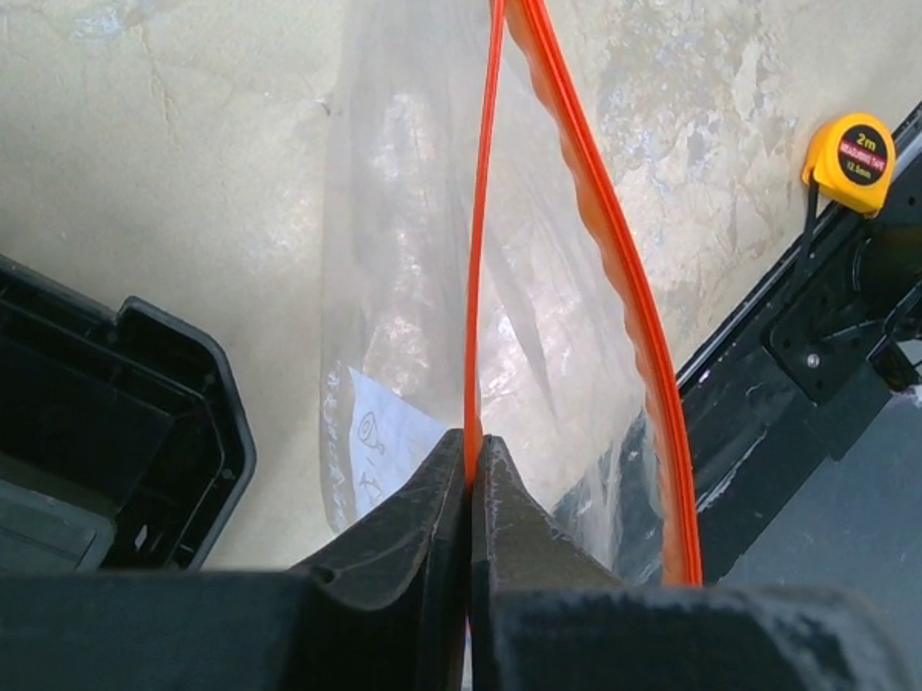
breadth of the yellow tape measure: 2.4 in
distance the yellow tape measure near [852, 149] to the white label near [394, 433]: 13.5 in
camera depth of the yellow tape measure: 17.0 in
